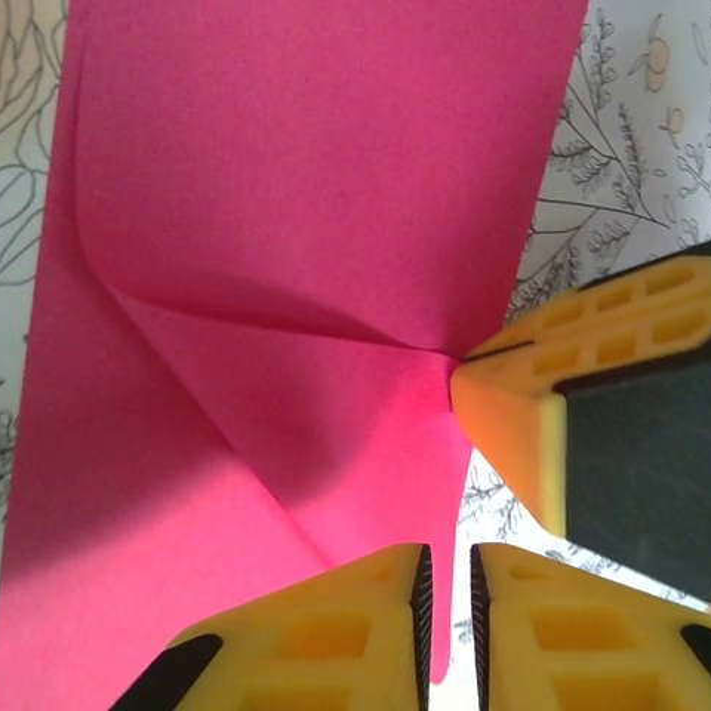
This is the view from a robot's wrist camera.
[request] how do i move the hand so it points straight at the pink sheet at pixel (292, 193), left/right and up/down
Answer in a sentence.
[reply] 2.9 centimeters to the left and 5.3 centimeters up should do it.
[request] Report the distance the pink sheet lies ahead of the fingertips along the gripper's heading. Tell me briefly.
[reply] 3.6 centimeters ahead.
